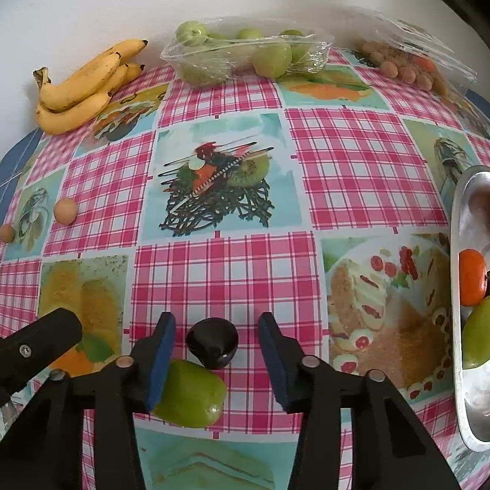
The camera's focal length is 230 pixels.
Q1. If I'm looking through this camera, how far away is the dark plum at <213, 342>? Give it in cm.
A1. 11.1 centimeters

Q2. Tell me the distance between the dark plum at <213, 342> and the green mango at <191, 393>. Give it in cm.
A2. 2.8 centimeters

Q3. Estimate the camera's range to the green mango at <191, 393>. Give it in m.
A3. 0.096 meters

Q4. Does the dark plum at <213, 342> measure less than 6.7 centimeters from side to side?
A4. yes

